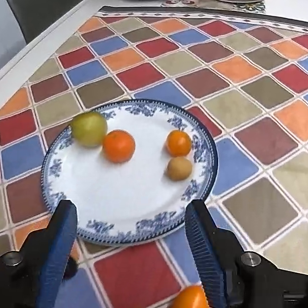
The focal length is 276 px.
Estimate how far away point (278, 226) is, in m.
0.250
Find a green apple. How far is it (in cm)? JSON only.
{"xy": [89, 129], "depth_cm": 34.1}
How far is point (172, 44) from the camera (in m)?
0.535
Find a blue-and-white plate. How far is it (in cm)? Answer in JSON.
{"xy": [118, 205], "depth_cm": 30.0}
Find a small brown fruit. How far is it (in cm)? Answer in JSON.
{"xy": [179, 169], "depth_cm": 30.0}
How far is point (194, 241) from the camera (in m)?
0.105
